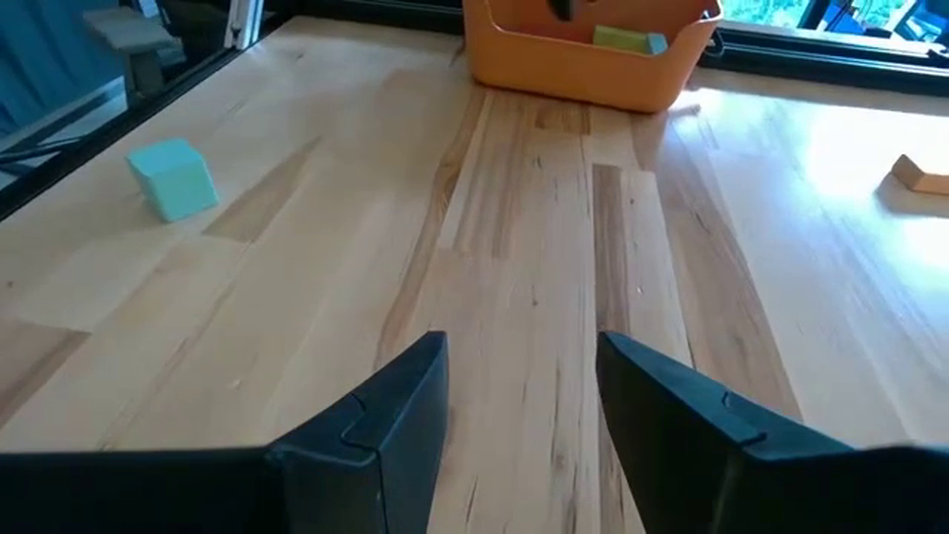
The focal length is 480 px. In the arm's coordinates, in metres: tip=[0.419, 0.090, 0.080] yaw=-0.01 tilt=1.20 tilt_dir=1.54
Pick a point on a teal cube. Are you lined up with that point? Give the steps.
Teal cube: at (169, 168)
Where the gripper would land if lowered vertically: (496, 509)
Offset right in the picture ~ -0.169 m
Offset up in the picture ~ 0.148 m
Picture right, in the arm's axes = (cos(yaw), sin(yaw)) = (cos(-0.01), sin(-0.01)) = (1.000, -0.010)
Picture up, in the arm's axes = (-sin(yaw), cos(yaw)) = (0.010, 1.000)
Move = offset right * picture right + offset up * picture up = -0.169 * (1.000, -0.010) + 0.148 * (0.010, 1.000) = (-0.168, 0.150) m
Goal = tip + move = (0.419, 0.090) + (-0.168, 0.150) = (0.251, 0.240) m
Distance to move = sqrt((-0.168)**2 + 0.150**2) = 0.225 m
Lined up (within 0.02 m)? 0.225 >= 0.02, so no
